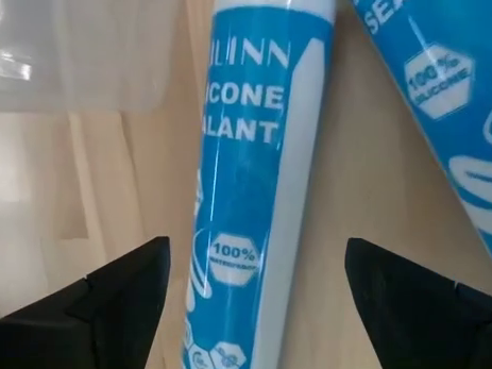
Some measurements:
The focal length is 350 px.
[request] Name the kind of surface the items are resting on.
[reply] a light wood-coloured surface
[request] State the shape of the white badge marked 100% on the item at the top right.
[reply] a hexagon
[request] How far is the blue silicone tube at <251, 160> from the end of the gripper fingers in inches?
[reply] 1.5 in
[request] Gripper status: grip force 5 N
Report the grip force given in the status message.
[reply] The grip force is 5 N.
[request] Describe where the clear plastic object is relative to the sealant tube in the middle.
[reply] The clear plastic object is to the left of the middle sealant tube.
